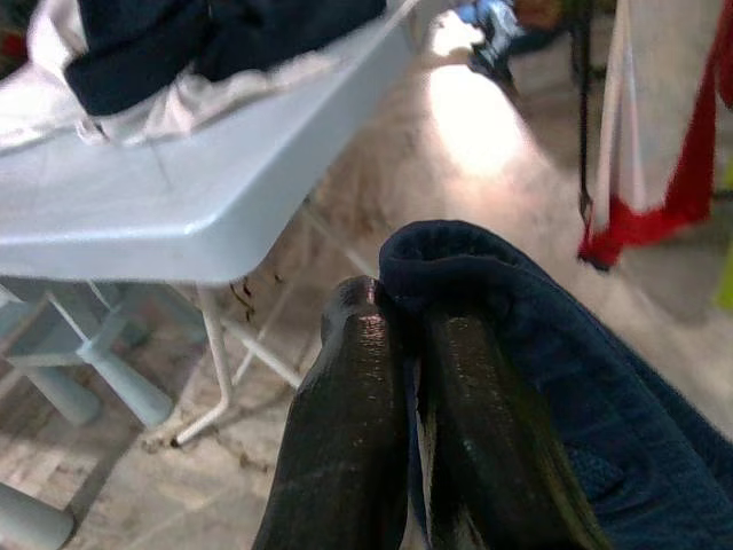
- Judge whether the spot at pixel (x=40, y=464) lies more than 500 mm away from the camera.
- Yes
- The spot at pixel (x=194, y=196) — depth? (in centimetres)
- Approx. 29.4 cm
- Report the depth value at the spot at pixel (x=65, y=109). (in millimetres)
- Approx. 520 mm
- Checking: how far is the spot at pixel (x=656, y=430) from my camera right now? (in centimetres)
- Approx. 8.5 cm
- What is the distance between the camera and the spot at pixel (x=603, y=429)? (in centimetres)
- Approx. 8.8 cm
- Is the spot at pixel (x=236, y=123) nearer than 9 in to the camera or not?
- No
